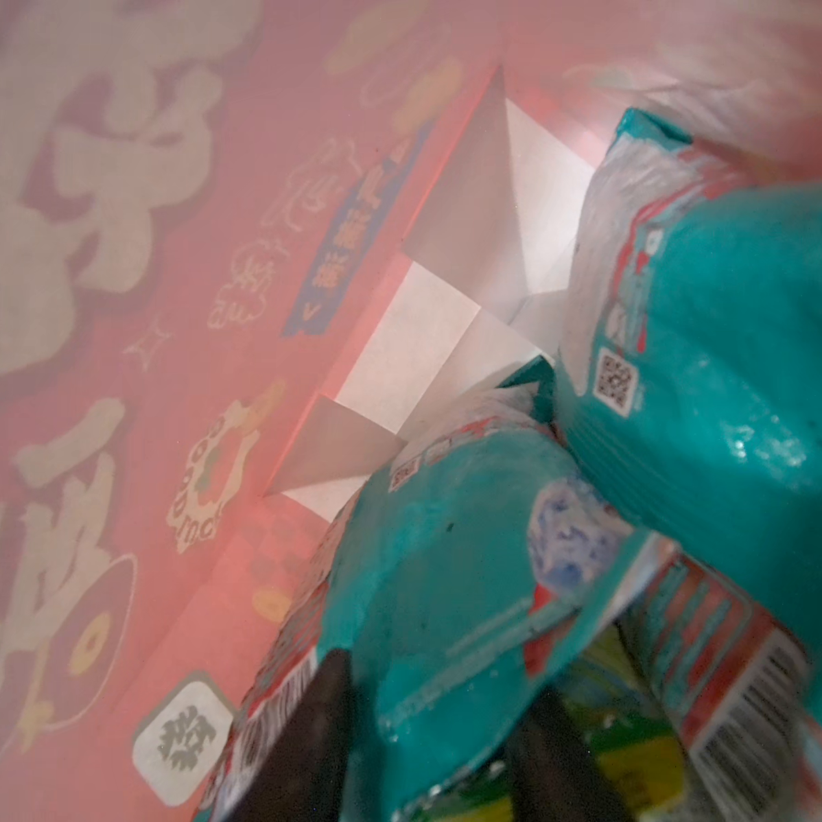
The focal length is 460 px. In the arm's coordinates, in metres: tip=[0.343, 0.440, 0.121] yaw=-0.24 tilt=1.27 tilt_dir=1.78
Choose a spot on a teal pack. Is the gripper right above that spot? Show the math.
Teal pack: at (821, 392)
Where the gripper would land: (423, 669)
Gap right in the picture ≈ 0.075 m
Gap up in the picture ≈ 0.032 m
Picture right, in the arm's axes = (cos(yaw), sin(yaw)) = (cos(-0.24), sin(-0.24)) = (0.971, -0.238)
Picture up, in the arm's axes = (-sin(yaw), cos(yaw)) = (0.238, 0.971)
Move = gap right * picture right + gap up * picture up = 0.075 * (0.971, -0.238) + 0.032 * (0.238, 0.971) = (0.080, 0.013) m
New position = tip + move = (0.343, 0.440) + (0.080, 0.013) = (0.423, 0.453) m
Length of the move = sqrt(0.080^2 + 0.013^2) = 0.081 m
Lined up (within 0.02 m)? 0.081 >= 0.02, so no
